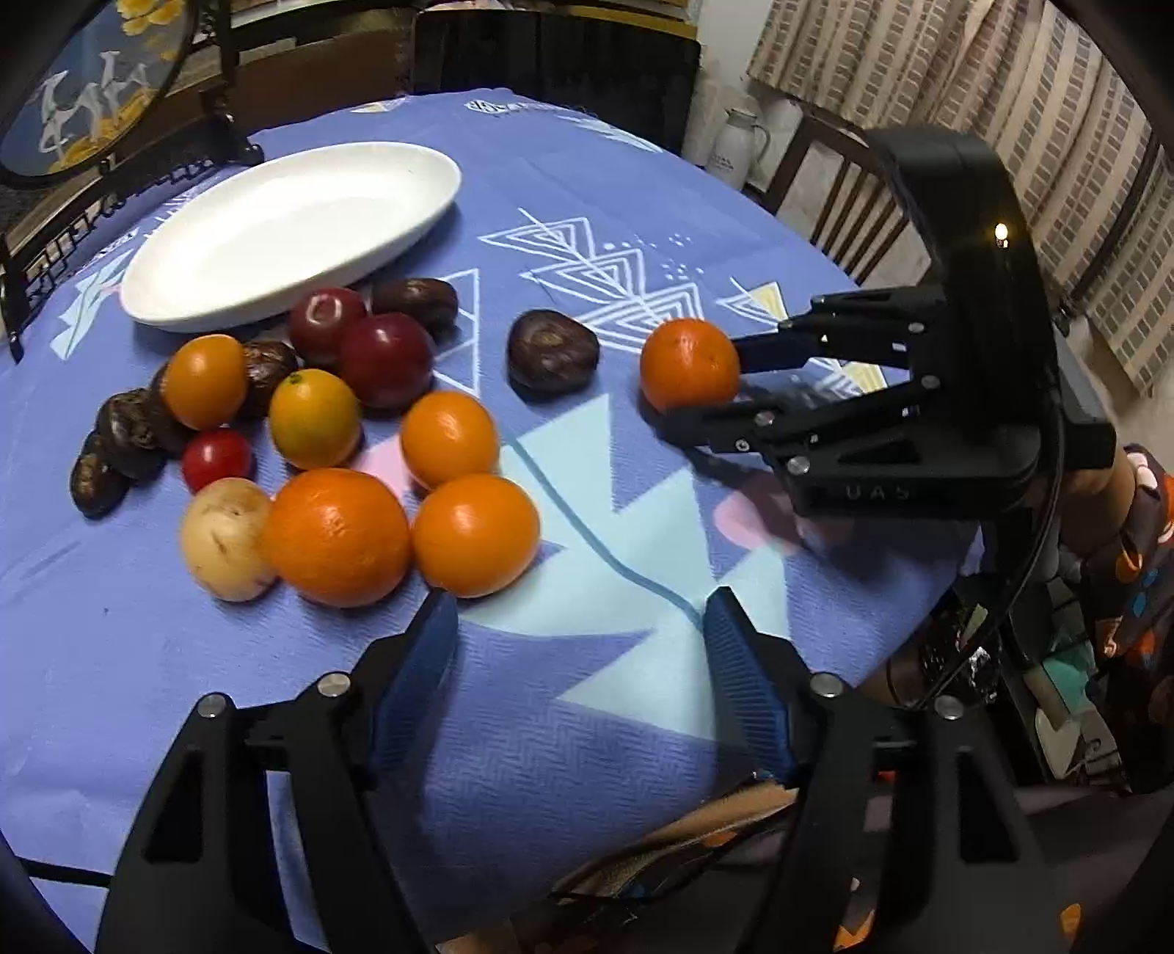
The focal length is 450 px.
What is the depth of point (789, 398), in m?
0.21
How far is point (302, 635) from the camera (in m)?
0.12
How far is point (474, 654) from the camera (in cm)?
12.8
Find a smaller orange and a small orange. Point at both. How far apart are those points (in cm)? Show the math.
Smaller orange: at (446, 435), depth ~ 13.8 cm
Small orange: at (475, 531), depth ~ 11.9 cm
Difference across the image ~ 3.1 cm
Depth difference = 13.8 - 11.9 = 1.9 cm
Straight-line distance = sqrt(difference across the image**2 + depth difference**2) = sqrt(3.1**2 + 1.9**2) = 3.6 cm
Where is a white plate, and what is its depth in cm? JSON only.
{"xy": [299, 223], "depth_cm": 24.1}
